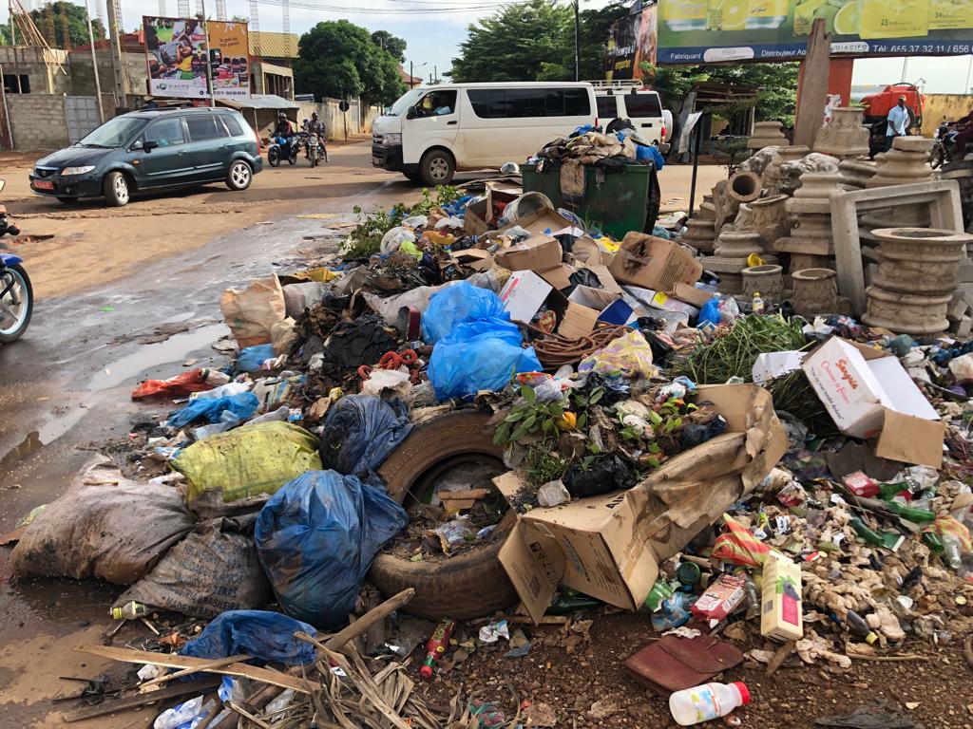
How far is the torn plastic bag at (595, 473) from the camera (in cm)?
324.6
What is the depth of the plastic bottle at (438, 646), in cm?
306.8
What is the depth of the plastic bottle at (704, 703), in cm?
254.9
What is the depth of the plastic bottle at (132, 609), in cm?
325.6
